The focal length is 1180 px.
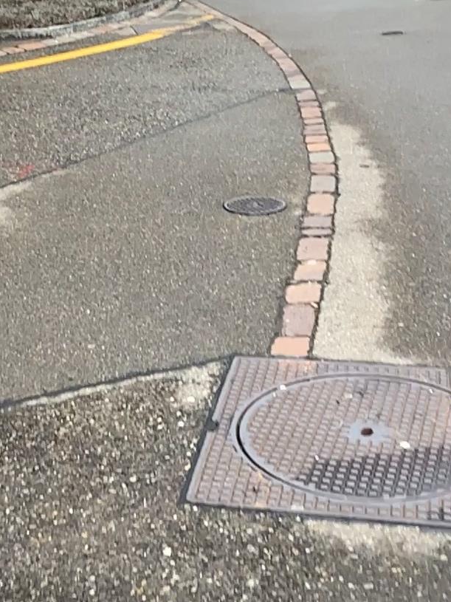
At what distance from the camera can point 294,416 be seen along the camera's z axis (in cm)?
320

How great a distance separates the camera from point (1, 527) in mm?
2707

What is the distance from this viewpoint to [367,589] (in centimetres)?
252

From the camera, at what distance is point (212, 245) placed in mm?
4355

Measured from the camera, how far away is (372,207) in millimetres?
4720

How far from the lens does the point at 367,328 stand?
3.74m

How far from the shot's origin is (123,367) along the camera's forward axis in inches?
136

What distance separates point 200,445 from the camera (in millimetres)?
3065
